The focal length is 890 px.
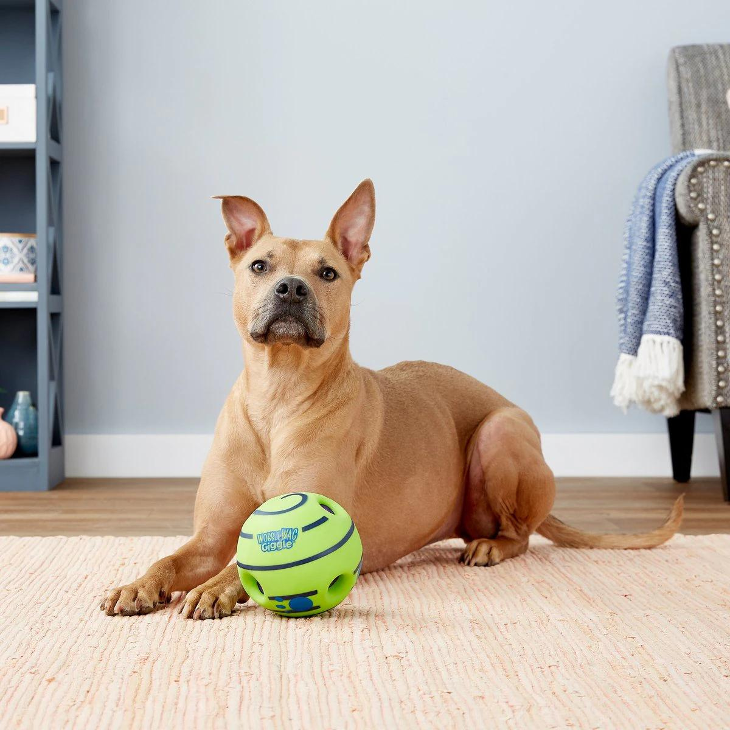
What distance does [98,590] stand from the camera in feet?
6.50

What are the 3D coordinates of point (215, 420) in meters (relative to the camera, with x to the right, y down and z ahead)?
(-0.68, 0.25, 4.04)

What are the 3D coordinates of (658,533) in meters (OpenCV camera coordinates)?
(0.81, 0.47, 2.46)

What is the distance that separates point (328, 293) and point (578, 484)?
2.12 metres

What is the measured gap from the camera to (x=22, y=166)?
13.1 ft

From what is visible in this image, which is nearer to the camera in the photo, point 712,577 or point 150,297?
point 712,577

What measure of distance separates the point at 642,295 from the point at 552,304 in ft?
2.14

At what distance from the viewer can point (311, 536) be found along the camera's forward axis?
163cm

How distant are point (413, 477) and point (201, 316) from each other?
2.08 meters

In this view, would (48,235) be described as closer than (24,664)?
No

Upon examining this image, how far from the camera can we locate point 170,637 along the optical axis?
5.19ft

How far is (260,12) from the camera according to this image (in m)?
4.04

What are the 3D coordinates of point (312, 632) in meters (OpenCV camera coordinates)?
(-0.10, 0.49, 1.63)

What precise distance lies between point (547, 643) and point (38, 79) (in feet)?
10.2

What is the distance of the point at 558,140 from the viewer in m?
4.09

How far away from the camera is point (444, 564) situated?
2.33m

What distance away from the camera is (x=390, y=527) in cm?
217

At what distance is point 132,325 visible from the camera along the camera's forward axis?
13.3ft

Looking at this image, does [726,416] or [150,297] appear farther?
[150,297]

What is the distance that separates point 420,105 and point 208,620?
117 inches

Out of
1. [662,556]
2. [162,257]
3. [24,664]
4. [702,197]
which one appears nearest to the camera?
[24,664]

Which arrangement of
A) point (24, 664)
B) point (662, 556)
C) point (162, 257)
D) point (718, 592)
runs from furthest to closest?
point (162, 257), point (662, 556), point (718, 592), point (24, 664)

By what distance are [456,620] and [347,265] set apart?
90cm
